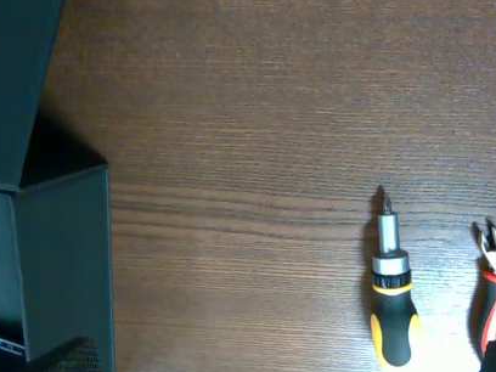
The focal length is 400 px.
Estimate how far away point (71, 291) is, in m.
0.230
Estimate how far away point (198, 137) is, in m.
0.242
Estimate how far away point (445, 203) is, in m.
0.246
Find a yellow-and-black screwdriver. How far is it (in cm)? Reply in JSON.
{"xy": [396, 331], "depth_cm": 24.2}
